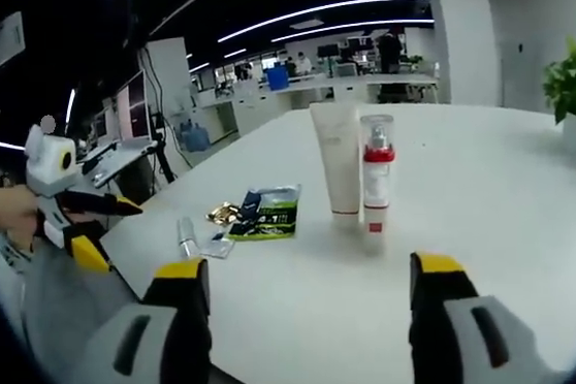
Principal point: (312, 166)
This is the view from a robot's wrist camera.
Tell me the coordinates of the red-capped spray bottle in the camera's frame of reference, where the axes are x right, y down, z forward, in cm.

[7.6, -4.0, 23.4]

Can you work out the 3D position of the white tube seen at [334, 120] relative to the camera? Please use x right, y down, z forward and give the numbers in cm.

[3.1, -5.0, 25.2]

